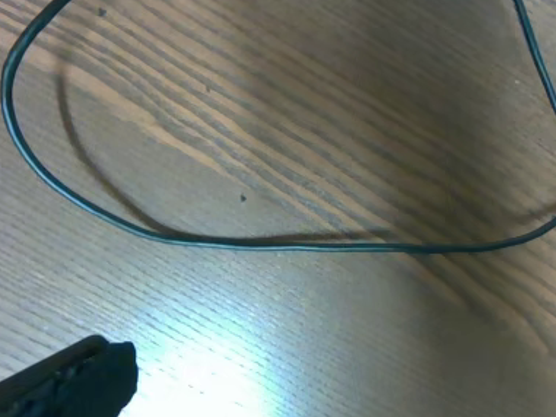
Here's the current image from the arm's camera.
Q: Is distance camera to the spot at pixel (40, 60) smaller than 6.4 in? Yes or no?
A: no
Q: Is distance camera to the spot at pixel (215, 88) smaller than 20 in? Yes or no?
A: yes
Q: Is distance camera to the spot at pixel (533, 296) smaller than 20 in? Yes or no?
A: yes
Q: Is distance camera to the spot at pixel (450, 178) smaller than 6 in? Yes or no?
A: no
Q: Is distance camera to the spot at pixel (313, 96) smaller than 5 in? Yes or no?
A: no
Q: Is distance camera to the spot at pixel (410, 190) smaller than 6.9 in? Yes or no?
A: no
